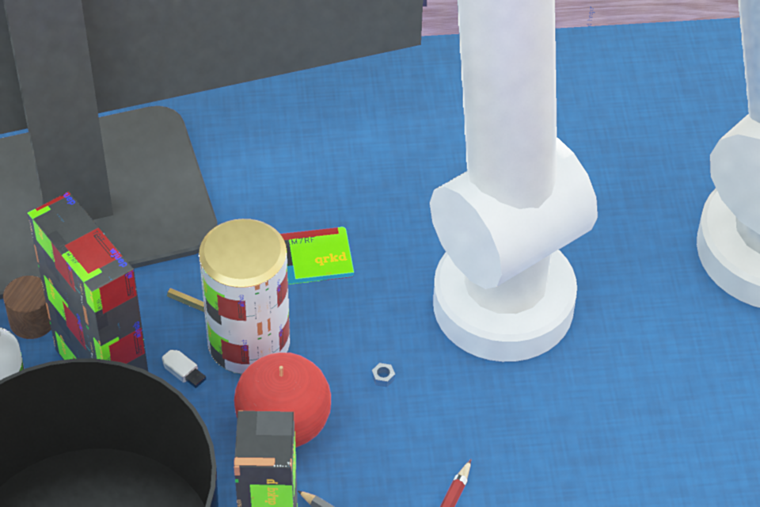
Q: what depth is the cylinder at <27, 307> at
Give it in metres. Return JSON.
A: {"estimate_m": 1.51}
Q: From the camera, how far is the nut at <383, 370>, in metres? Return JSON.
A: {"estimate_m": 1.52}
Q: How long would a straight line from the USB stick at <183, 368> to the box at <86, 286> be, in metres? Return JSON.
A: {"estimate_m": 0.18}
